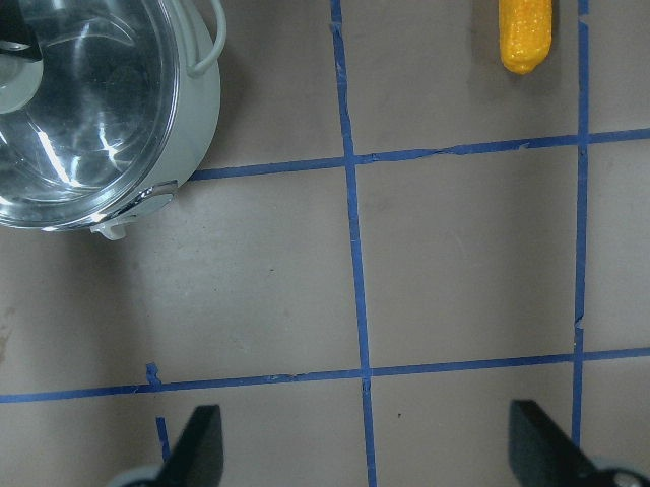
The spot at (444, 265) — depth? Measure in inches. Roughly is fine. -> Looks like 20 in.
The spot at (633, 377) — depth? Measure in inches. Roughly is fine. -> Looks like 21 in.
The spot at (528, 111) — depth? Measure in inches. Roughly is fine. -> Looks like 18 in.
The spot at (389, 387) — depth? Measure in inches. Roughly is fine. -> Looks like 21 in.
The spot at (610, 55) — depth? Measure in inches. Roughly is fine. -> Looks like 18 in.
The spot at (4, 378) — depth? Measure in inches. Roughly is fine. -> Looks like 21 in.
